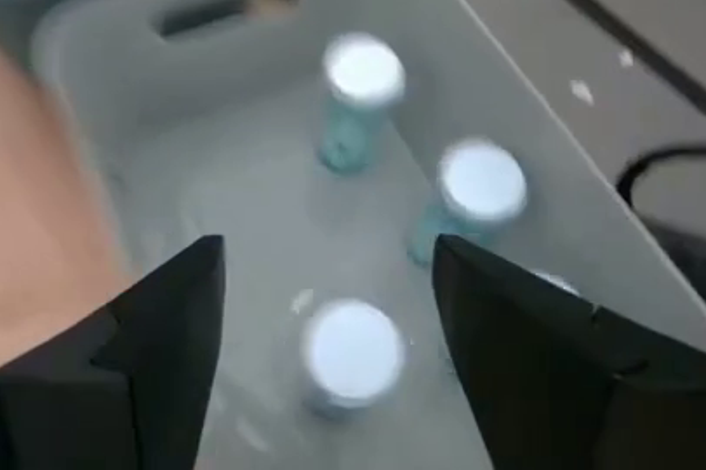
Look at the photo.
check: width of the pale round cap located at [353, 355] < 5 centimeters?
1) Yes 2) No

1)

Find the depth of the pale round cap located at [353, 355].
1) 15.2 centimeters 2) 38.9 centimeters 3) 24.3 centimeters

1)

